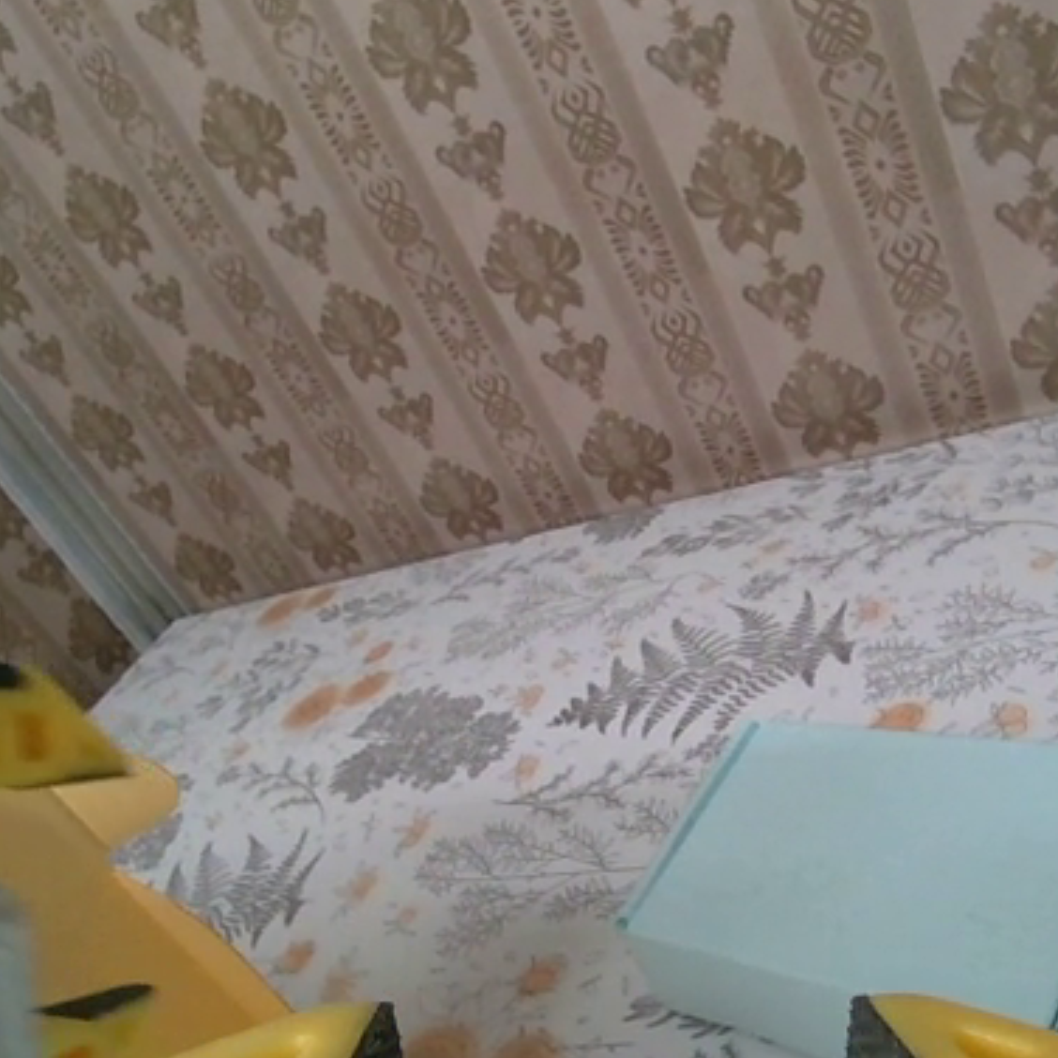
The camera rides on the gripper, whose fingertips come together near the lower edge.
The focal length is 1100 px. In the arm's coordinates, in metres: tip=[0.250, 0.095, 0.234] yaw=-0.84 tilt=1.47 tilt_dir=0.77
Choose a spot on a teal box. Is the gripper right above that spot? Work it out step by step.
Teal box: pixel (994, 876)
Where the gripper would land: below the image
Error right in the image: about 0.037 m
Error up in the image: about 0.170 m
Image right, in the arm's axes = (cos(yaw), sin(yaw)) = (cos(-0.84), sin(-0.84)) = (0.667, -0.745)
Image up, in the arm's axes = (-sin(yaw), cos(yaw)) = (0.745, 0.667)
Move = error right * image right + error up * image up = 0.037 * (0.667, -0.745) + 0.170 * (0.745, 0.667) = (0.151, 0.086) m
New position = tip + move = (0.250, 0.095) + (0.151, 0.086) = (0.401, 0.181) m
Length of the move = sqrt(0.151^2 + 0.086^2) = 0.174 m
Lined up (within 0.02 m)? 0.174 >= 0.02, so no
